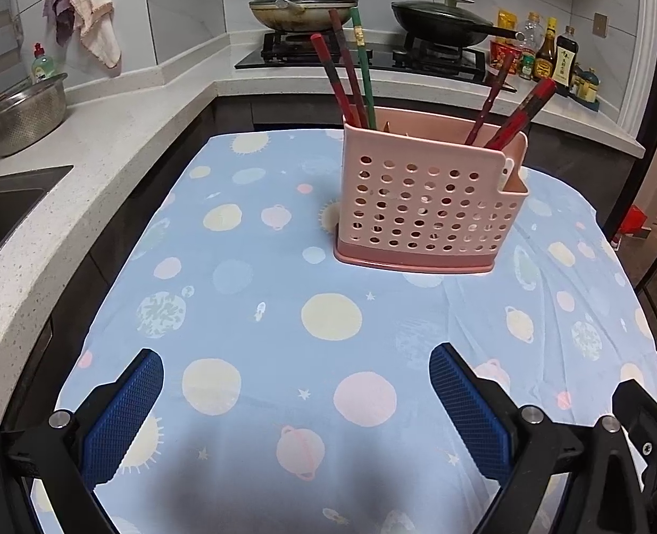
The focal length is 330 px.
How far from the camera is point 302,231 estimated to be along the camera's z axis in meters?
0.361

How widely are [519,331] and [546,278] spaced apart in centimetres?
10.0

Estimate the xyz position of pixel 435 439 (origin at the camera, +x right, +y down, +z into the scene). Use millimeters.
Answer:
(84, 131, 216)

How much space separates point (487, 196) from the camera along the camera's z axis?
264 mm

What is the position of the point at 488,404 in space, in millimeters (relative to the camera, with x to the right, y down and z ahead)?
(45, 38, 77)

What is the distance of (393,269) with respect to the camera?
0.331 metres

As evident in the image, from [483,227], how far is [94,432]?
0.323 m

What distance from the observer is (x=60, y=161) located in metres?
0.379

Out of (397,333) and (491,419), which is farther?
(397,333)

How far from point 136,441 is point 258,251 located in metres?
0.221

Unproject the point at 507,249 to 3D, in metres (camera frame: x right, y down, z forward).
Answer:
(0.221, -0.019, 0.359)

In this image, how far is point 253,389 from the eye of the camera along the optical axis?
238 millimetres

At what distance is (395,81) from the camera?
24.67 inches

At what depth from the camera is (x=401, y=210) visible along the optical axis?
0.284 m

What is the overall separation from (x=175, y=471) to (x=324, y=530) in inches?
4.46

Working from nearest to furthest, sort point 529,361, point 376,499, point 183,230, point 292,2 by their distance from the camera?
point 376,499 < point 529,361 < point 183,230 < point 292,2

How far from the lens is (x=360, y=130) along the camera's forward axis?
0.760 ft

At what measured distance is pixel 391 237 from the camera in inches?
12.07

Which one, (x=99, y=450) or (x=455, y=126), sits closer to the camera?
(x=99, y=450)

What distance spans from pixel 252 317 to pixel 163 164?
332 millimetres

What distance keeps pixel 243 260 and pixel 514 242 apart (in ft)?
1.074

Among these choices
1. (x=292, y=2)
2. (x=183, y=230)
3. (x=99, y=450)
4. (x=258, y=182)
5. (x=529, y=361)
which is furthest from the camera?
(x=292, y=2)

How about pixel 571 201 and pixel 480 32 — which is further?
pixel 480 32
